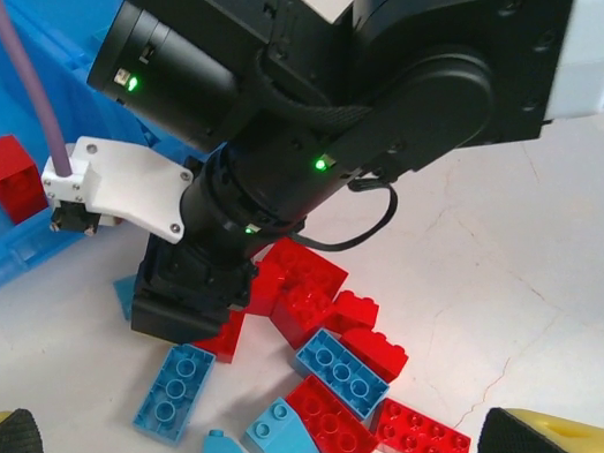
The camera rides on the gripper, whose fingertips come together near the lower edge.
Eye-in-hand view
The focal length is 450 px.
I need to move sideways to line up with the blue brick at [323, 357], and the move is 0.050m right.
Looking down the gripper's axis, the fingertips are behind the blue brick at [323, 357] by 0.202m.
